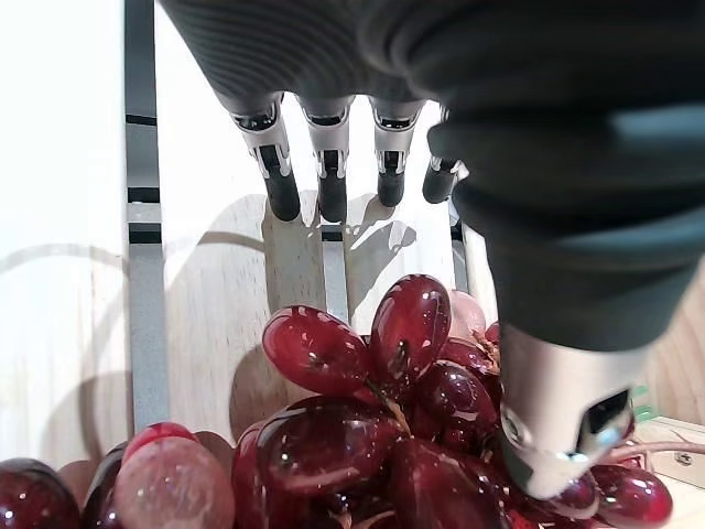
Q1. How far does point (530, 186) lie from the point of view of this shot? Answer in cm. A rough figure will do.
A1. 5

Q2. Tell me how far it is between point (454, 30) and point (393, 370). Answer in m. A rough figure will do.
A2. 0.07

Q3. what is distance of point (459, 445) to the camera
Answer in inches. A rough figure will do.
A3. 4

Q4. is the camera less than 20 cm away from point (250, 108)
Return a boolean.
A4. True

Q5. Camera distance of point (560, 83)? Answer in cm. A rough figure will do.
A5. 4

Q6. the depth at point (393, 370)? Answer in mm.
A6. 92

